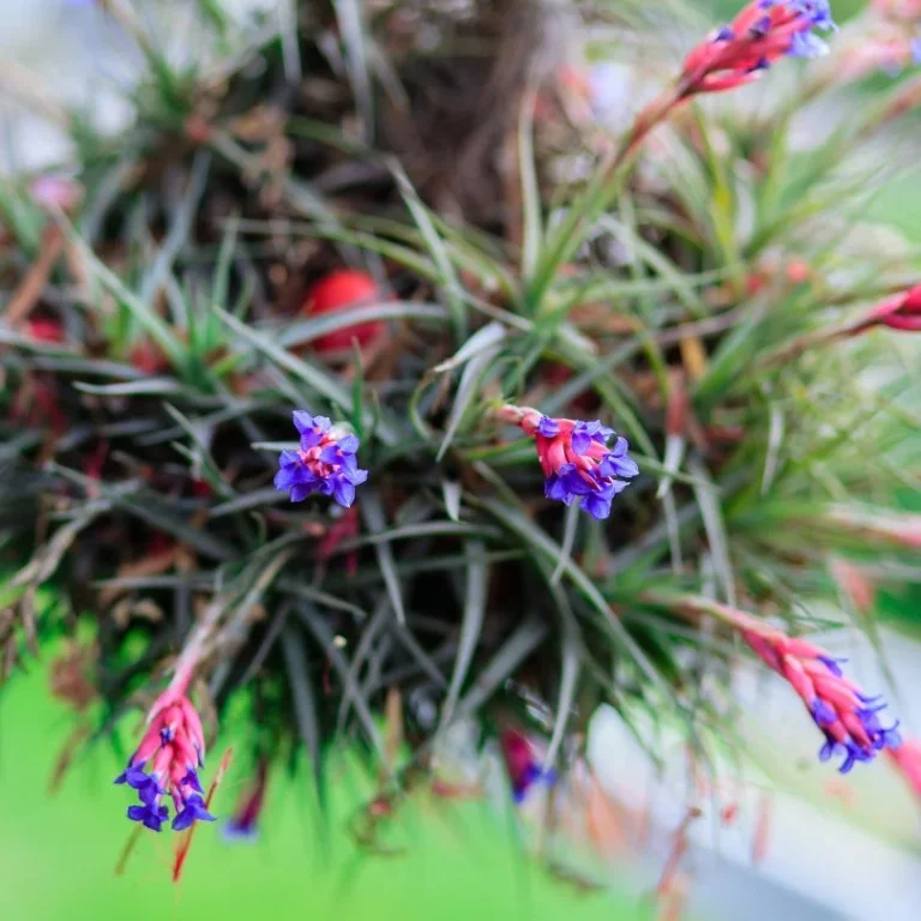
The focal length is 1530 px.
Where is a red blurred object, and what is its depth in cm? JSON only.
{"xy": [342, 300], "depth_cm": 57.4}
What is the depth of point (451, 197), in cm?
62.8
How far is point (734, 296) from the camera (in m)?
0.581
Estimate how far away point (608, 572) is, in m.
0.526
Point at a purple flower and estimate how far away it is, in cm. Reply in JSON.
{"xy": [581, 462], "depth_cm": 41.5}
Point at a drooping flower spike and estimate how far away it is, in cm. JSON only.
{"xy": [826, 696], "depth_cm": 45.8}
